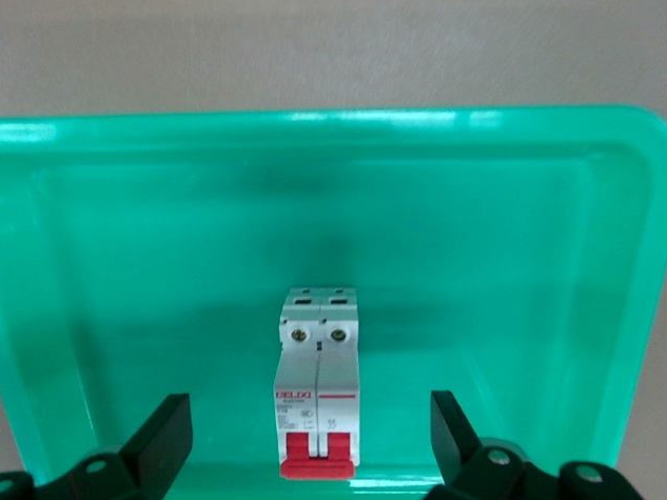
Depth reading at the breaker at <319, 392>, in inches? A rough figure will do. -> Depth: 6 in.
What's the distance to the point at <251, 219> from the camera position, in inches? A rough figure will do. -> It's roughly 8 in from the lens.
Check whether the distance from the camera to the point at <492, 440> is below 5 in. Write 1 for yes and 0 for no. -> 0
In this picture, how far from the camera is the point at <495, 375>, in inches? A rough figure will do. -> About 9 in from the camera.
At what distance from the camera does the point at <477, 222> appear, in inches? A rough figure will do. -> Somewhere near 8 in.
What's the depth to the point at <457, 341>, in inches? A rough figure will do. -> The camera is 9 in from the point at <457, 341>.
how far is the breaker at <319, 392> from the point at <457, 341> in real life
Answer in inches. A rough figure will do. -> approx 4 in
